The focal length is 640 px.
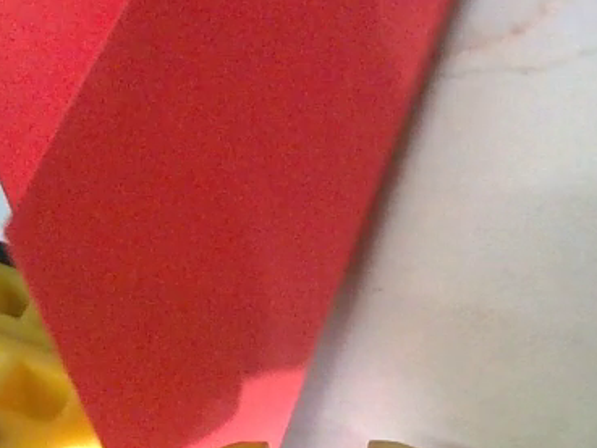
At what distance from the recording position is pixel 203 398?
95 mm

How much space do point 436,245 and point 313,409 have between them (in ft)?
0.161

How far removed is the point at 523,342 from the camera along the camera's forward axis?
0.085 metres

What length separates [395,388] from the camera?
0.105m

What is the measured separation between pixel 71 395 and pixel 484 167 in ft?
0.245

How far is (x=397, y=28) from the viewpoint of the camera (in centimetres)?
7.9

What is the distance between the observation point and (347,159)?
8.7cm

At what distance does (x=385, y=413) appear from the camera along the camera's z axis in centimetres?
10.9

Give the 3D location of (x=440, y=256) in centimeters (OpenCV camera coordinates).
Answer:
(2.1, 0.5, 9.2)

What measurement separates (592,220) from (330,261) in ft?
0.120

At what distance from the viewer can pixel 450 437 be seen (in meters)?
0.099

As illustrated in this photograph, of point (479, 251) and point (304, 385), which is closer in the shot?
point (479, 251)

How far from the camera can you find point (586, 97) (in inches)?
2.82

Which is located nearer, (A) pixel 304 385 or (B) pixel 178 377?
(B) pixel 178 377

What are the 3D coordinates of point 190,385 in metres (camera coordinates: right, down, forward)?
(-0.016, 0.024, 0.093)

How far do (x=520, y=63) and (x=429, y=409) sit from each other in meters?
0.055
